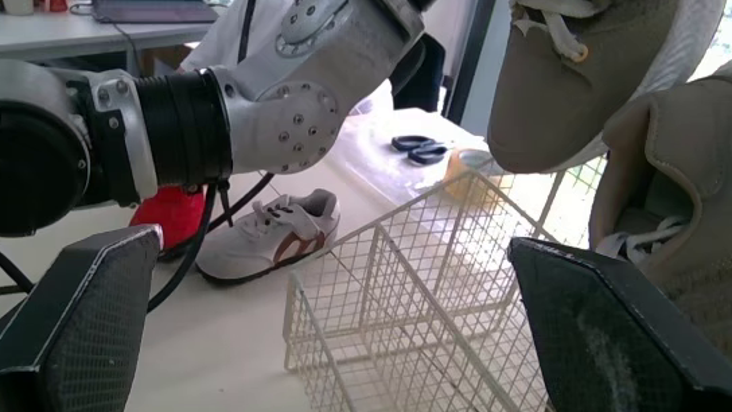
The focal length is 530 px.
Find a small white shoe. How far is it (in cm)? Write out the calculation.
Location: (285, 229)
Edges: (254, 202), (280, 266)
Apparent size = √((280 - 254)² + (266 - 202)²) = 69 px
Physical size ≈ 6.7 cm
Distance = focal length · physical size / apparent size = 530 · 6.7 / 69 = 51.5 cm
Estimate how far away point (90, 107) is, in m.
0.241
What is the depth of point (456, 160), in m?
0.675
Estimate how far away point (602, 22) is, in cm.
23.9
